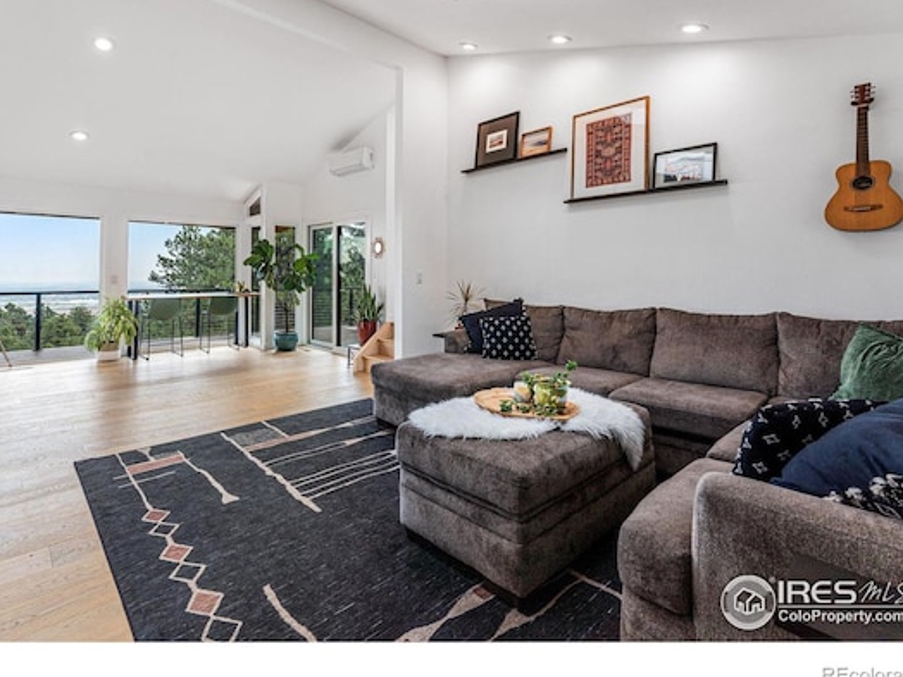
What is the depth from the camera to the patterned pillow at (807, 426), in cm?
124.8
